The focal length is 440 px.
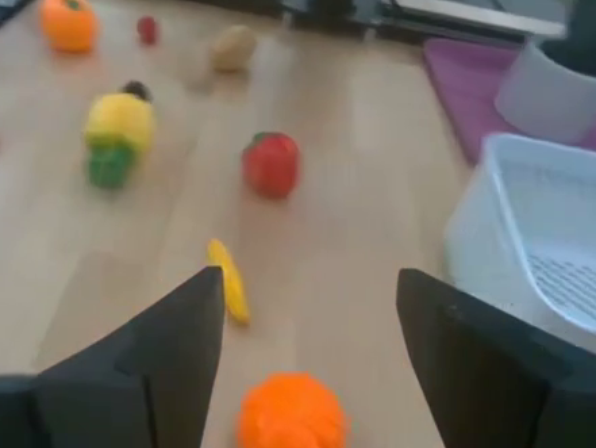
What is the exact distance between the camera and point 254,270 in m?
0.298

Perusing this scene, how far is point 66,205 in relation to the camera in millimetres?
298

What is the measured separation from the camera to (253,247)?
0.311m

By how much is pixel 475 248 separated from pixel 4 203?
31.7 cm

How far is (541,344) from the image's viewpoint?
7.1 cm

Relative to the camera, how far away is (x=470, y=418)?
7.9cm

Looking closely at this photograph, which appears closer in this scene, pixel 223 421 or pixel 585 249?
pixel 223 421

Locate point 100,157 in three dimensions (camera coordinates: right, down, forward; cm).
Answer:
(-14.1, -4.7, 30.2)

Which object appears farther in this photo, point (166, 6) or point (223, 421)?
point (166, 6)

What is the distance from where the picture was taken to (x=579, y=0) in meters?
0.424

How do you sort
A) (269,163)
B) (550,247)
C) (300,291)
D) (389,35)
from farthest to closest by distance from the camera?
(389,35) → (550,247) → (269,163) → (300,291)

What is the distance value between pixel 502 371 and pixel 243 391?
0.642 feet

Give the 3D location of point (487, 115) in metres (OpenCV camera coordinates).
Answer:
(0.204, -0.118, 0.493)

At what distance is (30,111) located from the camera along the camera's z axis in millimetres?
354

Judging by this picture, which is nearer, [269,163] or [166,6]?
[269,163]

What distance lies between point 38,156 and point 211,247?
0.159 metres

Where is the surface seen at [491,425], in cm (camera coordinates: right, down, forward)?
(3.1, 3.2, 7.3)

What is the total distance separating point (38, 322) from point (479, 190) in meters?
0.283

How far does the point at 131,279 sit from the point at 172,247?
36 millimetres

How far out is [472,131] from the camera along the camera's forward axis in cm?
46.0

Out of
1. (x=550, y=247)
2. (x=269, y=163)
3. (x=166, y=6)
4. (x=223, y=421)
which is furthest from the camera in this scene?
(x=166, y=6)

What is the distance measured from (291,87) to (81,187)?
0.245 m

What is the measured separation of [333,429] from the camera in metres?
0.208
